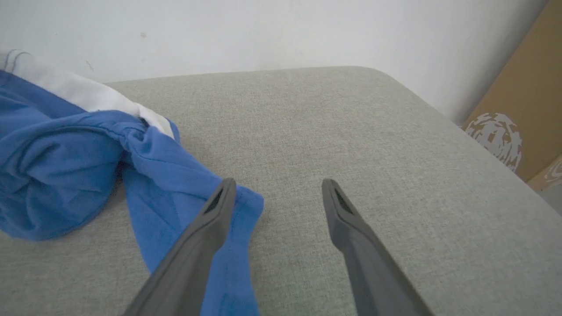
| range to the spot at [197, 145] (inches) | 8.4 |
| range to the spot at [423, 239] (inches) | 6.1 |
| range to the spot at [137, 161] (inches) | 5.0 |
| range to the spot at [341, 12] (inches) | 17.2 |
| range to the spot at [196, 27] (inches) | 16.2 |
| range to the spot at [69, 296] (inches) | 4.7 |
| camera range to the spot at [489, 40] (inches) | 20.6 |
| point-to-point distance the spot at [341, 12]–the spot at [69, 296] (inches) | 22.5 |
